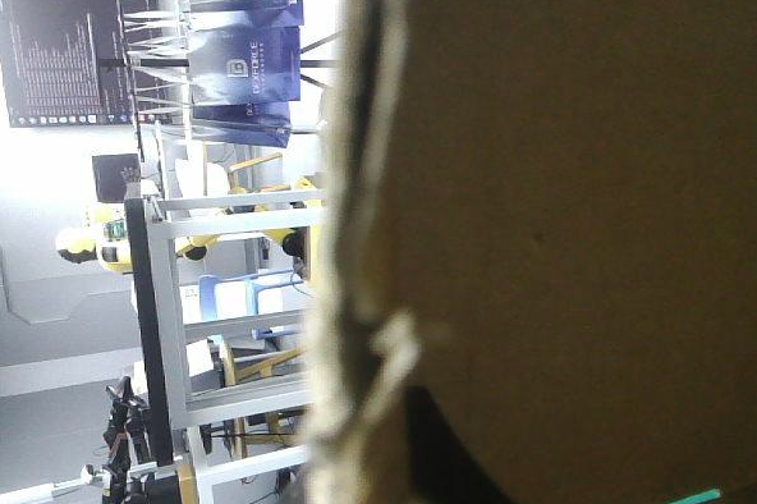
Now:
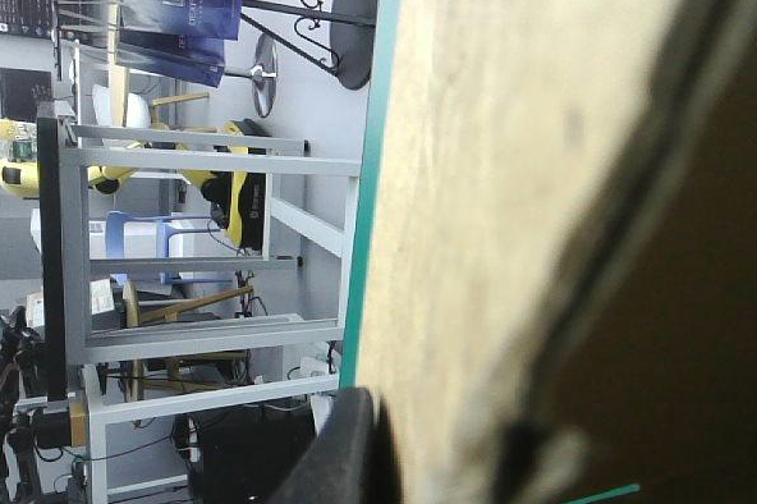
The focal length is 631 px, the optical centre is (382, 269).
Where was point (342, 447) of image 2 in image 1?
on the gripper
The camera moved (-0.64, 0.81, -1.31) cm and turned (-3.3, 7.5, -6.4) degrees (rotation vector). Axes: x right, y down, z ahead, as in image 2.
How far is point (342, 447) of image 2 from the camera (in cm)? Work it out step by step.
In image 1: it moves with the camera, so can't triangulate
Depth ≈ 9.3 cm
